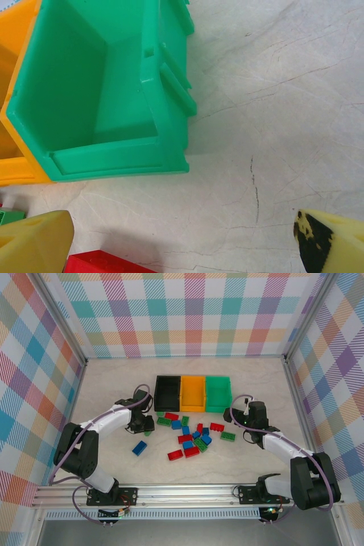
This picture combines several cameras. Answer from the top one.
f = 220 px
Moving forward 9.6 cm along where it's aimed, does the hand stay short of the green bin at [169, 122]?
no
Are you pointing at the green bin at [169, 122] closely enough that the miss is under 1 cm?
no
